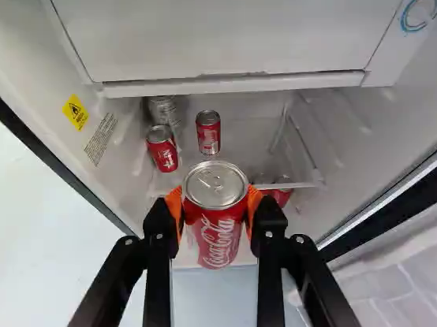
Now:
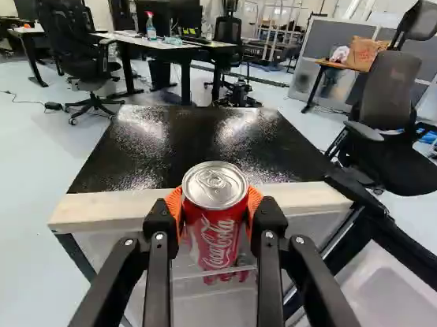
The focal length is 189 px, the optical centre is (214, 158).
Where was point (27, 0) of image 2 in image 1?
out of view
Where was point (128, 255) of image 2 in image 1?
on the gripper
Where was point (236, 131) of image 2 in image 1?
out of view
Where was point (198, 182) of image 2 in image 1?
moved
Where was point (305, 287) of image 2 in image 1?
on the gripper
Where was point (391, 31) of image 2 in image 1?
out of view
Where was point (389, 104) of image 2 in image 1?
out of view
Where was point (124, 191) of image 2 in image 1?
out of view
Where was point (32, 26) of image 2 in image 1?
out of view
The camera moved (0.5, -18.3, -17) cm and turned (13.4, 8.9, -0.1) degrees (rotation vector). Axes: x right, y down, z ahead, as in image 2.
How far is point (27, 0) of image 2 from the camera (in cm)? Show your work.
Same point in image 1: out of view, so can't triangulate
Depth ≈ 203.5 cm
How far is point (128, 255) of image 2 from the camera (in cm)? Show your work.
Same point in image 1: it moves with the camera, so can't triangulate
Depth ≈ 11.2 cm
